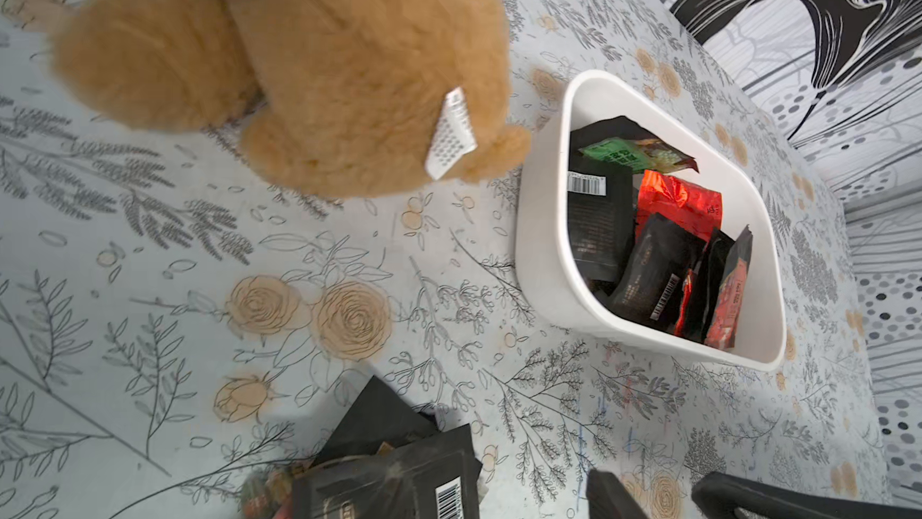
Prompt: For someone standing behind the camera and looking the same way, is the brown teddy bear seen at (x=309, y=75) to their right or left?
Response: Left

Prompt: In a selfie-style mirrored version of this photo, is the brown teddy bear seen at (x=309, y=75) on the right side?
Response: Yes

